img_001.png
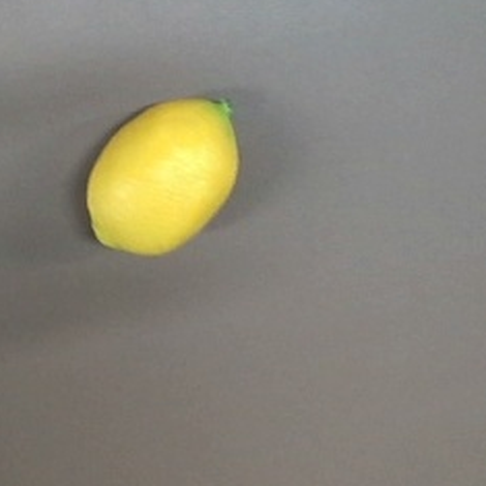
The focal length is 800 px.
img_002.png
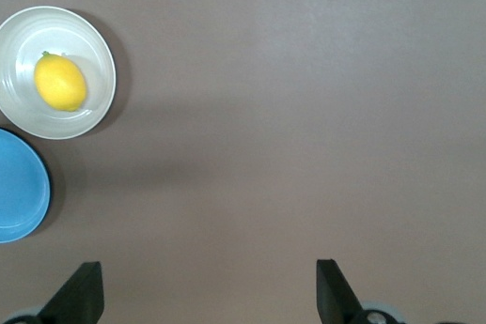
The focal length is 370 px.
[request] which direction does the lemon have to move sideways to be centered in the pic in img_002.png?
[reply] right
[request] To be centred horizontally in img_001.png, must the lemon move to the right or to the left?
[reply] right
